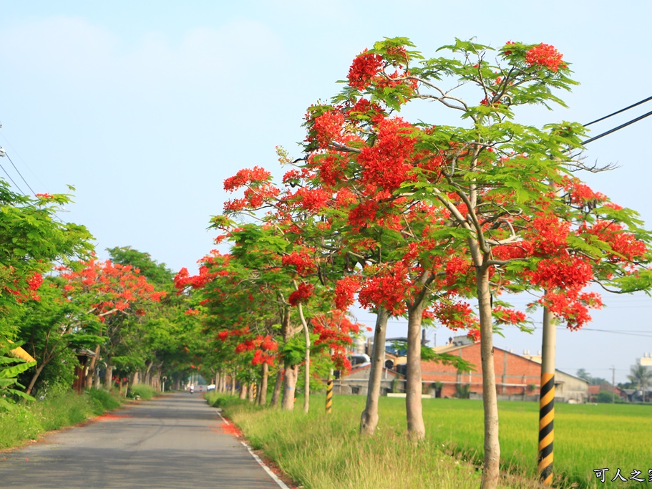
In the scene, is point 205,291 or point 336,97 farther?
point 205,291

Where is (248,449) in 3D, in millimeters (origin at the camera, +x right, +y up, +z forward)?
(-2241, -5956, 22450)

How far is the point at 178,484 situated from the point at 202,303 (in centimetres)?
1811

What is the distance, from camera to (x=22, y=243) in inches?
655

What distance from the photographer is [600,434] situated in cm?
2742

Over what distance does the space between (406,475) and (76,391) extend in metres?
35.6

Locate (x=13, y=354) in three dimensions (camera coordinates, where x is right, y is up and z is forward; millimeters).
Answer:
(-11094, -3893, 27516)

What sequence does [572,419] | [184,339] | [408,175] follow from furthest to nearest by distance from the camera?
1. [184,339]
2. [572,419]
3. [408,175]

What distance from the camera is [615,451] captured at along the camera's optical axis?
1874 cm

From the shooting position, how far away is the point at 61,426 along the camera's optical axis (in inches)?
1103

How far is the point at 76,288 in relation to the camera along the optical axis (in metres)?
38.5

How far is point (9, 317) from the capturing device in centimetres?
1666

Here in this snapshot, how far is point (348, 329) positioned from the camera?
29.6 meters

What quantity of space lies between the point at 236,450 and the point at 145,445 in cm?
277

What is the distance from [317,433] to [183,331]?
141ft

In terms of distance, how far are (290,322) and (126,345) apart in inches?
953

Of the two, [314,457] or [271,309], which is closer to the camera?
[314,457]

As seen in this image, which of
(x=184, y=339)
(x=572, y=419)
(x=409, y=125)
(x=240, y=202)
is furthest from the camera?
(x=184, y=339)

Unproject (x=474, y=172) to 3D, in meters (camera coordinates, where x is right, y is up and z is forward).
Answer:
(2.06, 1.00, 10.74)

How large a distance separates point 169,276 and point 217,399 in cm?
1198

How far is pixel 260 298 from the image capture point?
30.3 meters

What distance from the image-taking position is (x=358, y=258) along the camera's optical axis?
19.0 m

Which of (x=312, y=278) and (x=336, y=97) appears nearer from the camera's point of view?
(x=336, y=97)
